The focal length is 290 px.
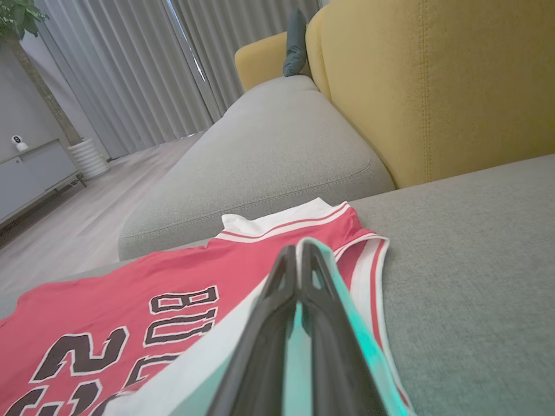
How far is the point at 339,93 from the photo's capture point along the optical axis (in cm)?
99.3

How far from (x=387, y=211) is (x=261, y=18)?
11.535 feet

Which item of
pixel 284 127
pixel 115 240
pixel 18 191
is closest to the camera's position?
pixel 284 127

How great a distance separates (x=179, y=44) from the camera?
3287 mm

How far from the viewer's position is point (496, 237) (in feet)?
0.652

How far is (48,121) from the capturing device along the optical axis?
3069 mm

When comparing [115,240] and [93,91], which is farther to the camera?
[93,91]

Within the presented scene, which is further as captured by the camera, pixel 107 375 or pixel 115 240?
pixel 115 240

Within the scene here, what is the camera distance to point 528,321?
137mm

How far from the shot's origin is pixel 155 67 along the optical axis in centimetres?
339.2

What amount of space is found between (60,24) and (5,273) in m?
2.946

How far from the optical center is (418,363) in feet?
0.448

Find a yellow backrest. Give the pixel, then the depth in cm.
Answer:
[474,75], 34.9 cm

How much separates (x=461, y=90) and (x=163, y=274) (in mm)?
421

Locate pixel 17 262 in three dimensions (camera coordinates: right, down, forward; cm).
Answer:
(-149.4, 31.4, 166.6)

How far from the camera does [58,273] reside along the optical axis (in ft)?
4.403

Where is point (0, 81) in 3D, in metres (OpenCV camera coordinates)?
(-2.464, -1.126, 2.662)

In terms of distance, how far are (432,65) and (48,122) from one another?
375.6 centimetres
